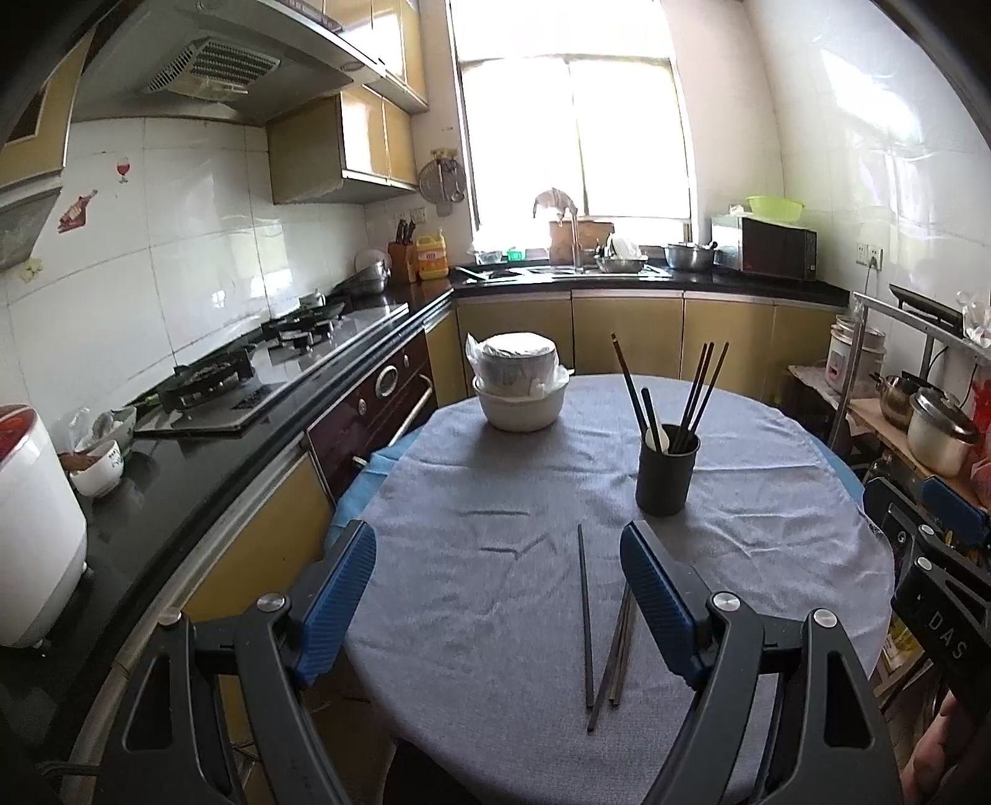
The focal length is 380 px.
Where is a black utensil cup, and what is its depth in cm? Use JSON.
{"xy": [662, 474], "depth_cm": 44.1}
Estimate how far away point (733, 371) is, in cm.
130.0
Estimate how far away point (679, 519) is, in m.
0.458
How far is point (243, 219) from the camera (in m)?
0.892
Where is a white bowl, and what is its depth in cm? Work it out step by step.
Position in the image: (518, 415)
Edge pixels: (480, 403), (561, 408)
Size in pixels = √((561 - 480)² + (408 - 403)²) = 81 px
Real size ≈ 14.8 cm
Depth = focal length × real size / size in pixels = 380 × 14.8 / 81 = 69.4 cm
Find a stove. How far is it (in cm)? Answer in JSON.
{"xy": [215, 395], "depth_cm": 58.3}
